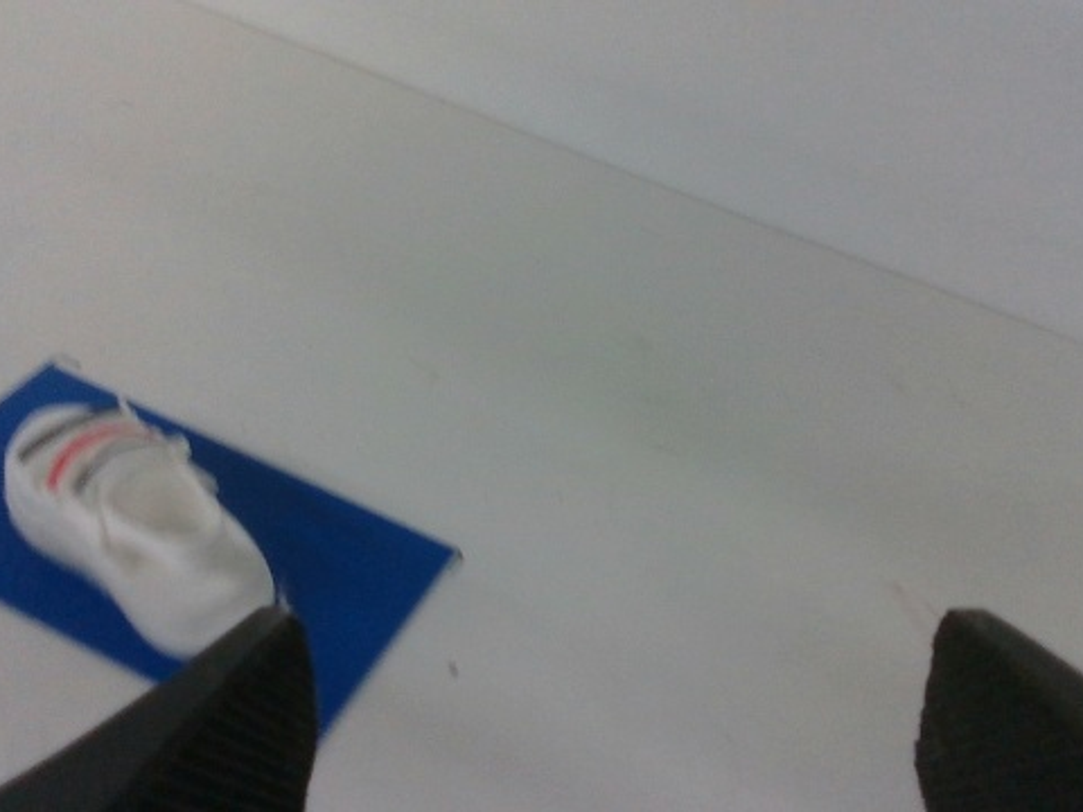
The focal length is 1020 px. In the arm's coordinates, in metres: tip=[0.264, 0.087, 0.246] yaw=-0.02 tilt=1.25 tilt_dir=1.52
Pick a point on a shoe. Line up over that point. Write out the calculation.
Shoe: at (129, 524)
Going straight down, the gripper lands: below the image
Gap right in the image: about -0.138 m
Gap up in the image: about 0.167 m
Image right, in the arm's axes = (cos(yaw), sin(yaw)) = (cos(-0.02), sin(-0.02)) = (1.000, -0.020)
Image up, in the arm's axes = (-sin(yaw), cos(yaw)) = (0.020, 1.000)
Move = gap right * image right + gap up * image up = -0.138 * (1.000, -0.020) + 0.167 * (0.020, 1.000) = (-0.135, 0.170) m
Target = tip + move = (0.264, 0.087) + (-0.135, 0.170) = (0.129, 0.257) m
Length of the move = sqrt((-0.135)^2 + 0.170^2) = 0.217 m
Lined up already (within 0.02 m)? 0.217 >= 0.02, so no
